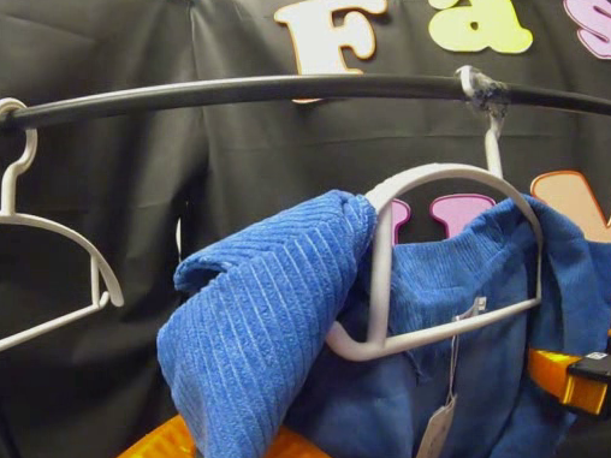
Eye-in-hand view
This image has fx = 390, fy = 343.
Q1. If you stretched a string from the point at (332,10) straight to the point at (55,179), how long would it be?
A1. It comes to 687 mm.

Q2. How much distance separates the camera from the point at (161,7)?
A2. 757 mm or so.

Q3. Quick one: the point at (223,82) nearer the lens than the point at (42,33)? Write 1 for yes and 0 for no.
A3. 1

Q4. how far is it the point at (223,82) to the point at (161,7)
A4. I'd say 816 mm.

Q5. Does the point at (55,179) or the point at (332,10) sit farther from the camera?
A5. Farther: the point at (332,10)

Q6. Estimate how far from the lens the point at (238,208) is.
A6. Around 792 mm.

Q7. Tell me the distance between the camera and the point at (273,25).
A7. The depth is 775 mm.

